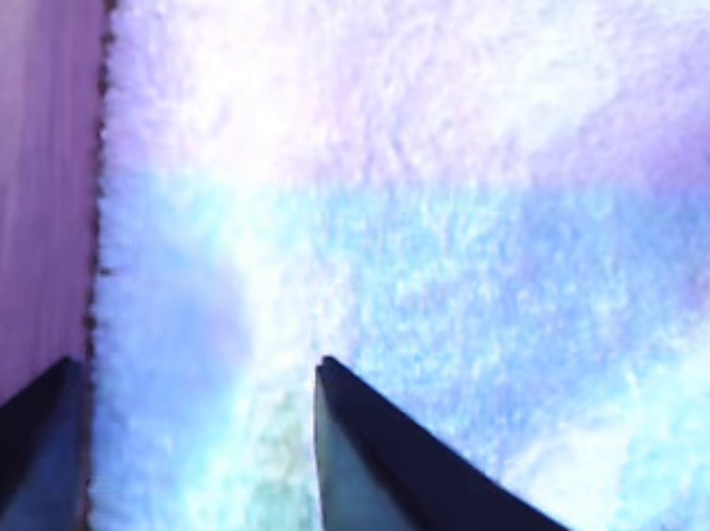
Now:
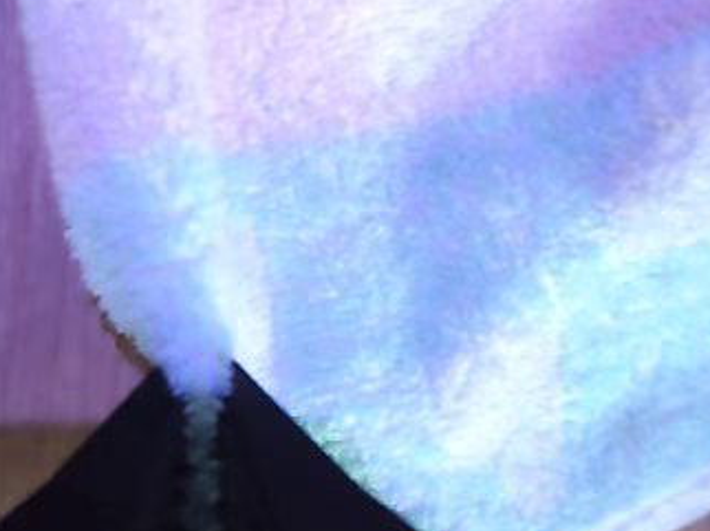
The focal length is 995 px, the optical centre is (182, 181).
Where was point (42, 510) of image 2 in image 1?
on the gripper
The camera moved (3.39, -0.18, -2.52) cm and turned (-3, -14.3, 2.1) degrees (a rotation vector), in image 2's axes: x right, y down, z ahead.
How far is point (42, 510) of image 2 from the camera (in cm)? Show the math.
In image 1: it moves with the camera, so can't triangulate
Depth ~ 9.0 cm
